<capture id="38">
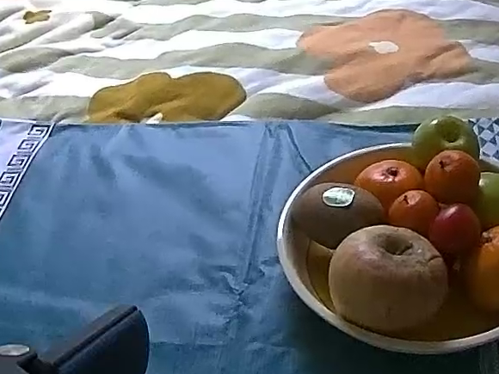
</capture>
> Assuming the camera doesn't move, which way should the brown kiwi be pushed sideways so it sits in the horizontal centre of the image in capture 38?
left
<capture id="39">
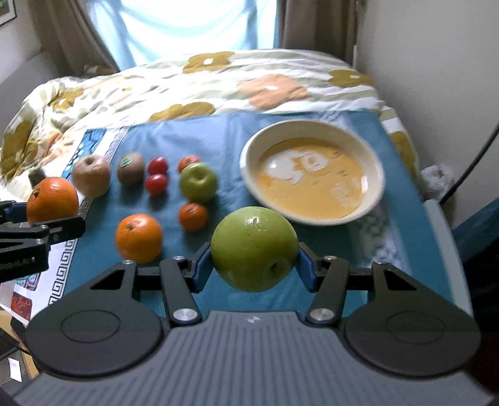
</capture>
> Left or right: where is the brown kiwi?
left
